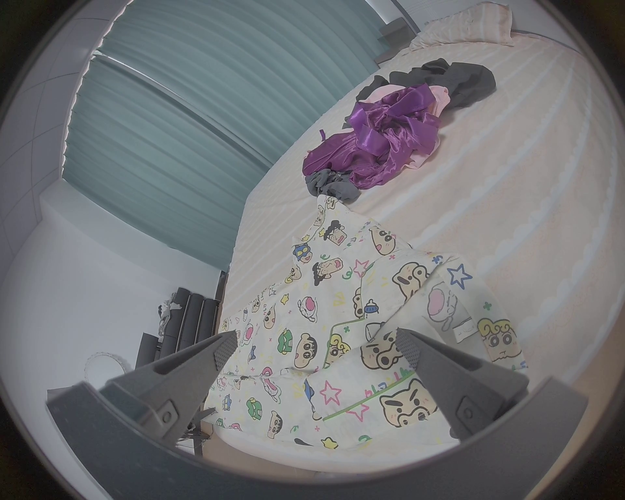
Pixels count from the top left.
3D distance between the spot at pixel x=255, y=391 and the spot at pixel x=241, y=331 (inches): 7.5
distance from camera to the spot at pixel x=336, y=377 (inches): 5.9
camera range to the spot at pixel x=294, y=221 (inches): 18.6
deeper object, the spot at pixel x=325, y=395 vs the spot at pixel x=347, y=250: spot at pixel x=347, y=250
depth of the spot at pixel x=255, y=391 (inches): 9.7
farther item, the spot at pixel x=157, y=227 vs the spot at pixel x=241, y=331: spot at pixel x=157, y=227
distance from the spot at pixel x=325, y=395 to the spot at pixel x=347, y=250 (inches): 7.5
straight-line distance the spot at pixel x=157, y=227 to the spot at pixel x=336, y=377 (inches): 93.5
